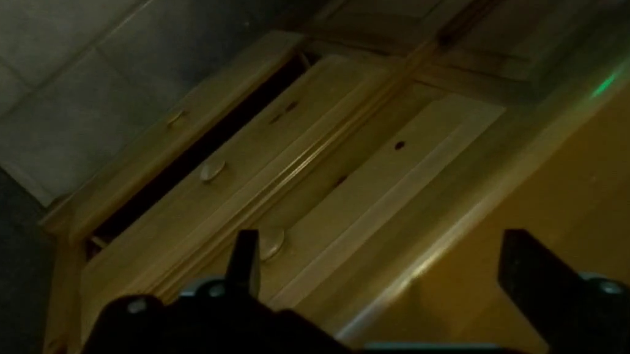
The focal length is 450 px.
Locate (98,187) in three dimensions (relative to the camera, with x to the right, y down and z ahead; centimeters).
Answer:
(-40.7, 2.0, 82.7)

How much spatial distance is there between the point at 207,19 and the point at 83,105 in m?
0.329

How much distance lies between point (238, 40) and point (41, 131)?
47.6 centimetres

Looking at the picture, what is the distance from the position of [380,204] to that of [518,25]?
0.272 m

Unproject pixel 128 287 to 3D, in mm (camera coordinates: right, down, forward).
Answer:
(-242, 143, 567)

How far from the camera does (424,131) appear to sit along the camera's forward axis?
0.483 m

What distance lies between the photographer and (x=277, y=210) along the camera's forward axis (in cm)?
53.1

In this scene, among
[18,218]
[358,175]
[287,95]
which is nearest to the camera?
[358,175]

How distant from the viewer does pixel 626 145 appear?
364 mm

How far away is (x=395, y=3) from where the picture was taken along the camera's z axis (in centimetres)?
75.6

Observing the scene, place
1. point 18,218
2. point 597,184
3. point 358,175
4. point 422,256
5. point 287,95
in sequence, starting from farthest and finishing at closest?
point 18,218 > point 287,95 > point 358,175 > point 597,184 > point 422,256

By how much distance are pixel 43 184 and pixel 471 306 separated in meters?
0.961

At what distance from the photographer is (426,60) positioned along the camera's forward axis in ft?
1.901

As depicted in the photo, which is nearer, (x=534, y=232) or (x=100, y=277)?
(x=534, y=232)

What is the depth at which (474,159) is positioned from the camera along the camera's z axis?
0.419 m

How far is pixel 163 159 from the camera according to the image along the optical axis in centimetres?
75.1

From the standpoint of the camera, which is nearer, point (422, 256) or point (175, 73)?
point (422, 256)

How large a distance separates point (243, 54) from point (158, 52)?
22.4 centimetres

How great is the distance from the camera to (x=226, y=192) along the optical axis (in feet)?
1.971

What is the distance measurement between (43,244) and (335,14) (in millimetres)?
819

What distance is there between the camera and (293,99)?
0.688 meters

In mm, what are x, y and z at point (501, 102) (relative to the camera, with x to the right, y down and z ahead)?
(184, -74, 454)
